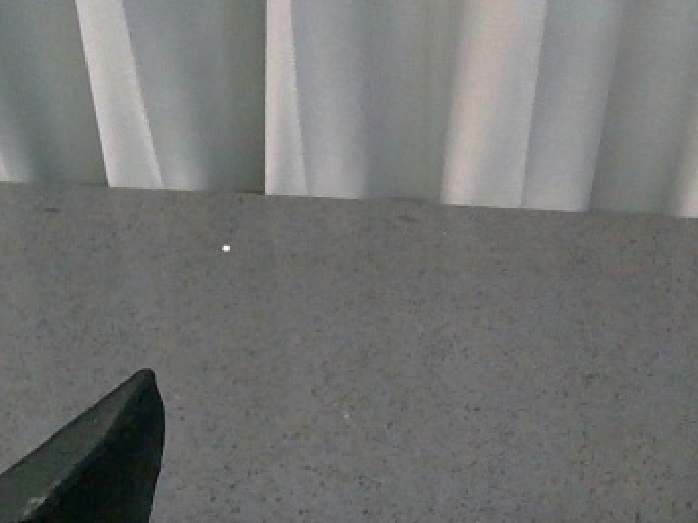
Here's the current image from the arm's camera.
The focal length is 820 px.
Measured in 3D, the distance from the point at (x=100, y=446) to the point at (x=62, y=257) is 57cm.
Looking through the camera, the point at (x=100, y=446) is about 9cm away.
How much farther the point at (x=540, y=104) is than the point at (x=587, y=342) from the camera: 9cm.
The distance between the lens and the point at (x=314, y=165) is 67cm.
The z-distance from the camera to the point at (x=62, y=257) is 62cm.
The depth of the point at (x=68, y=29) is 64cm.
